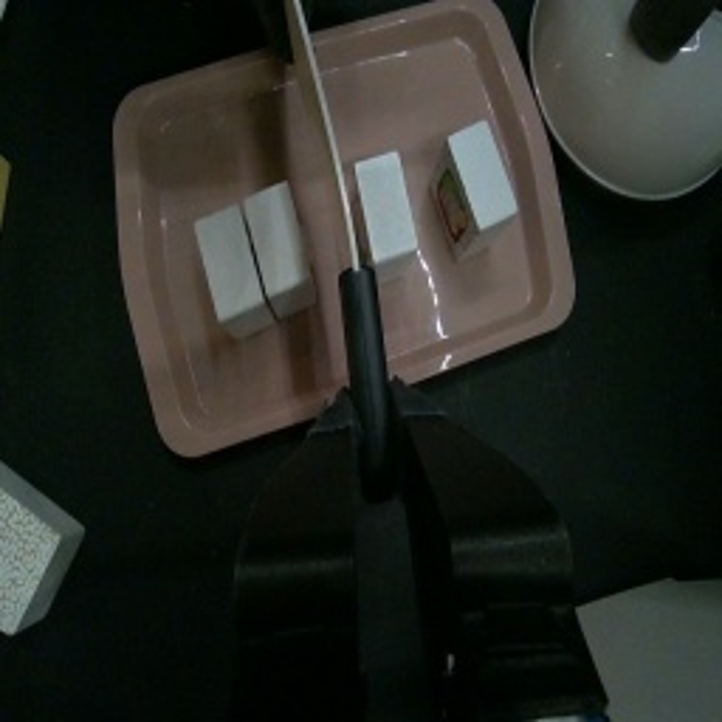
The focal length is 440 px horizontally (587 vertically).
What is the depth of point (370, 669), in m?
0.21
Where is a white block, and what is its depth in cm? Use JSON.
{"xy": [241, 308], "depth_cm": 19.4}
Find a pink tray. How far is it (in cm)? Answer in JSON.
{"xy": [190, 148], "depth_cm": 24.2}
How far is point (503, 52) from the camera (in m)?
0.24
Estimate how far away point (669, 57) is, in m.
0.21
